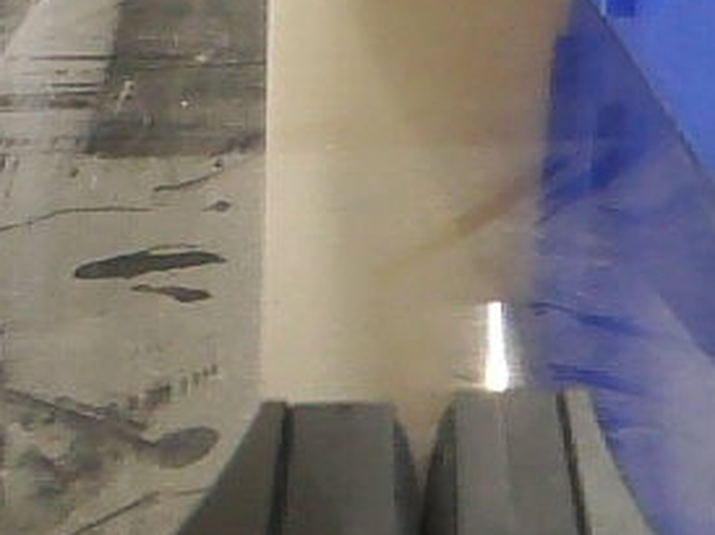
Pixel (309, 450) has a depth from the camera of 0.10 meters.
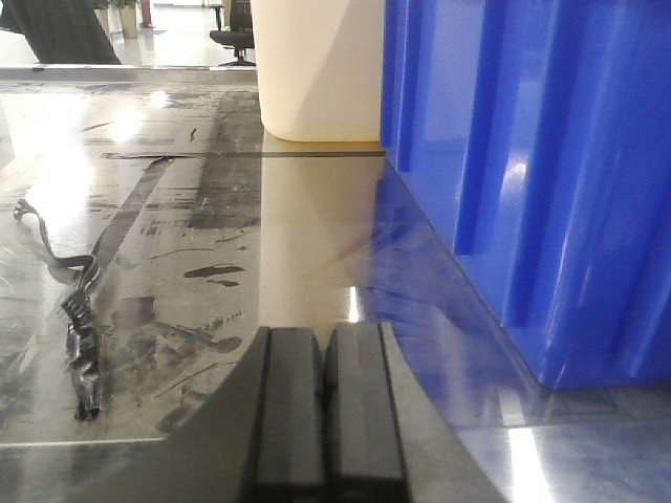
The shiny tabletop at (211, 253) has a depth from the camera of 0.31 meters.
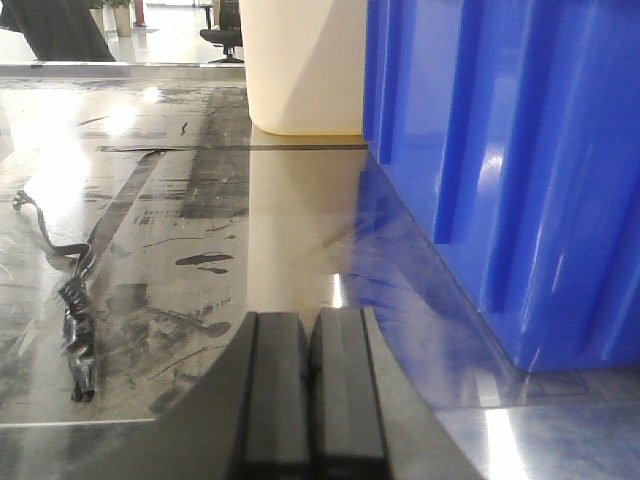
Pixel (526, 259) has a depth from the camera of 0.20 meters.
